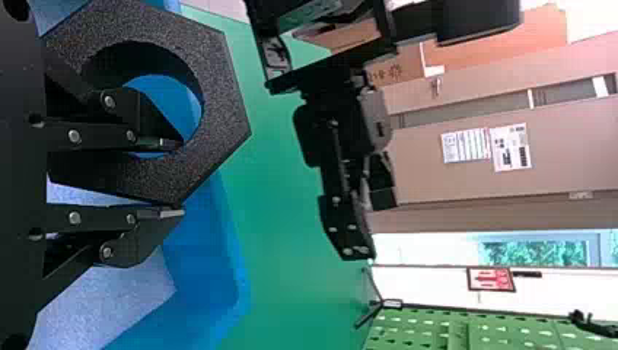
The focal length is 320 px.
Q: At what distance from the camera does the spot at pixel 433,215 appear? I need it in feet. No need to be exact. Return JSON.
A: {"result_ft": 8}
Q: Which one is closer up, the spot at pixel 436,273 or the spot at pixel 573,16? Return JSON.
A: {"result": "spot at pixel 436,273"}
Q: Distance from camera: which is greater, the spot at pixel 411,139 or the spot at pixel 276,38? Return JSON.
A: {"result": "spot at pixel 411,139"}
Q: Looking at this photo, what's the depth of the spot at pixel 427,85? I need it in feet. No need to be exact. Return JSON.
A: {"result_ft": 8}
Q: How far does the spot at pixel 419,111 lie from the point of view of this shot? I need it in feet. No need to be exact. Return JSON.
A: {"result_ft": 8}
